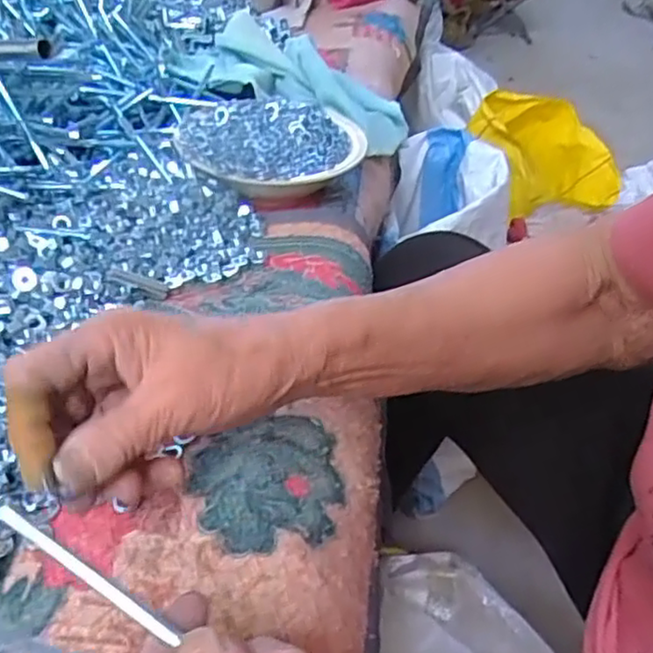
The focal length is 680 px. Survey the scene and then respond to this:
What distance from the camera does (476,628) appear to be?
0.612 metres

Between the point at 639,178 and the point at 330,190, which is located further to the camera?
the point at 639,178

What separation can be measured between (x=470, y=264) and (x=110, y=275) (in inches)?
9.62

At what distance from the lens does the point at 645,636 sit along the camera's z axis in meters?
0.321

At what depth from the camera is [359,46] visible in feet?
3.316

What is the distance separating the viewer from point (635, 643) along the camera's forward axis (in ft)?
1.067

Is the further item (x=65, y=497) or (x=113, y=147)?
(x=113, y=147)

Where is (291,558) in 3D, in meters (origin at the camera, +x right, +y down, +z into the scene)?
(-0.017, 0.111, 0.322)

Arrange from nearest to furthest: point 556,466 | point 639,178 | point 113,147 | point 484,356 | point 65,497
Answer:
point 65,497 < point 484,356 < point 556,466 < point 113,147 < point 639,178

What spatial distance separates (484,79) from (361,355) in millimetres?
1219

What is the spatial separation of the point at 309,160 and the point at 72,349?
0.358 meters

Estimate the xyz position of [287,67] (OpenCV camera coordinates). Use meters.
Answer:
(-0.045, -0.299, 0.781)

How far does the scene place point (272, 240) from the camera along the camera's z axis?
54.6cm

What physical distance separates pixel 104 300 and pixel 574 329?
0.990ft

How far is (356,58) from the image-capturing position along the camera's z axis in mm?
960

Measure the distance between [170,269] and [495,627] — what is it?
0.420 m

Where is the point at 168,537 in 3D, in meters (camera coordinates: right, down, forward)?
(-0.076, 0.102, 0.328)

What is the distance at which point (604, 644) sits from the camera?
34.3 centimetres

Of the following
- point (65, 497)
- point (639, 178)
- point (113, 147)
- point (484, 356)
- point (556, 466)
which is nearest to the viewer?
point (65, 497)

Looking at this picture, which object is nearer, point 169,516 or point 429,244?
point 169,516

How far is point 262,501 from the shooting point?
13.49 inches

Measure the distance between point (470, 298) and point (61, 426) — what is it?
0.705ft

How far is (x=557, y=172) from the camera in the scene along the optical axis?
3.990 ft
